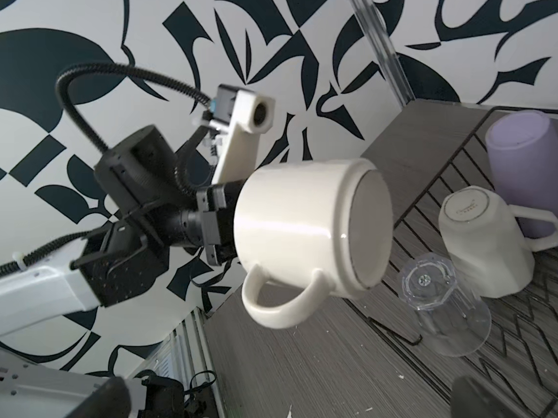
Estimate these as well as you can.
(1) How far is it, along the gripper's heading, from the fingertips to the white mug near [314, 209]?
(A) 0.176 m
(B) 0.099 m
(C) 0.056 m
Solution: B
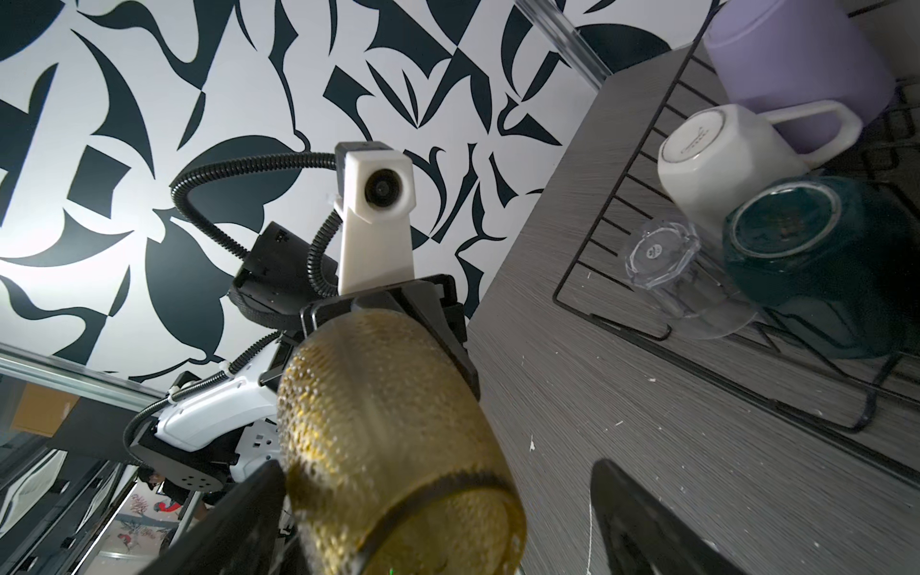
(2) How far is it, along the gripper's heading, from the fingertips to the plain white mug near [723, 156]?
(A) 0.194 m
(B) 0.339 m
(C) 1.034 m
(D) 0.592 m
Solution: A
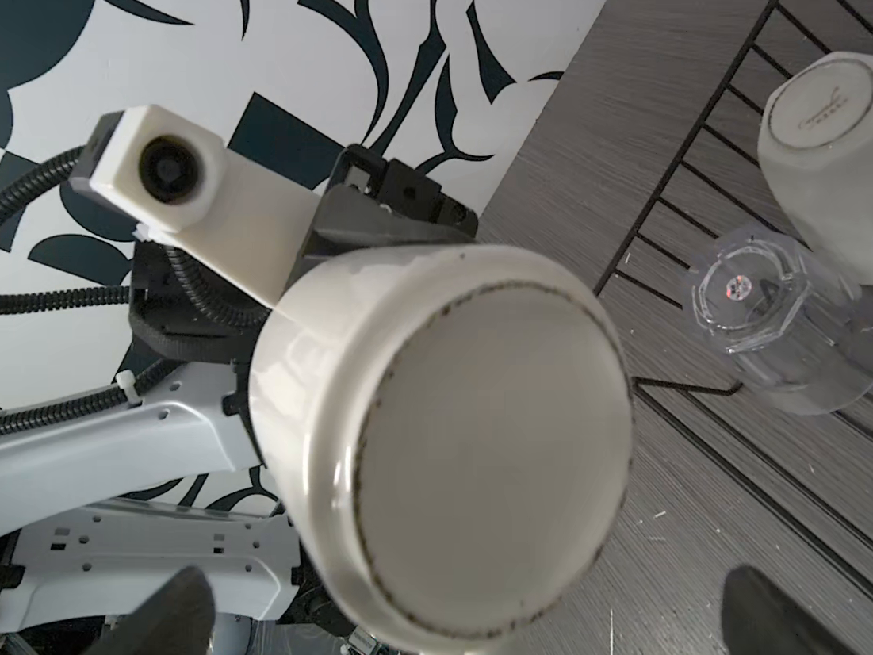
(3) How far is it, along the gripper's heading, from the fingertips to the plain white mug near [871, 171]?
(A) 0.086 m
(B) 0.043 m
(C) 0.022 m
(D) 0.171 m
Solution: D
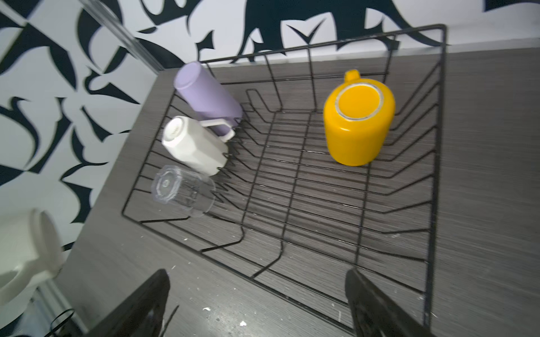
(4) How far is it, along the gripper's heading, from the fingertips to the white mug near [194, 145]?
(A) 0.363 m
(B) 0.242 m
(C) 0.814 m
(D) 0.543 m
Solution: B
